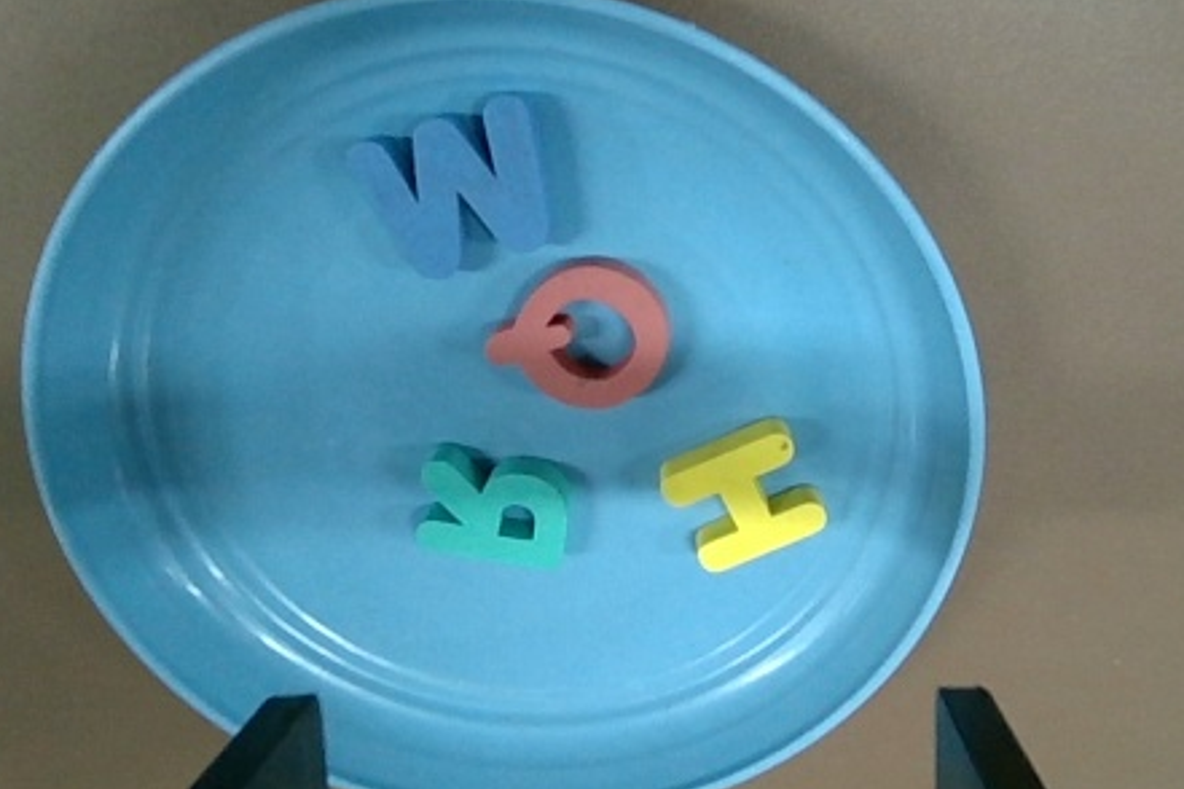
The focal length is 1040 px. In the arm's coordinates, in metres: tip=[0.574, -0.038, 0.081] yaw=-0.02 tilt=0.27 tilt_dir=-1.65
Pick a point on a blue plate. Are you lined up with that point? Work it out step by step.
Blue plate: pixel (245, 369)
Where the gripper would land: (654, 455)
Gap right in the picture ≈ -0.089 m
Gap up in the picture ≈ 0.023 m
Picture right, in the arm's axes = (cos(yaw), sin(yaw)) = (cos(-0.02), sin(-0.02)) = (1.000, -0.020)
Picture up, in the arm's axes = (-sin(yaw), cos(yaw)) = (0.020, 1.000)
Move = gap right × picture right + gap up × picture up = -0.089 × (1.000, -0.020) + 0.023 × (0.020, 1.000) = (-0.089, 0.025) m
Goal = tip + move = (0.574, -0.038) + (-0.089, 0.025) = (0.485, -0.013) m
Length of the move = √((-0.089)² + 0.025²) = 0.092 m
Lined up (within 0.02 m)? 0.092 ≥ 0.02, so no
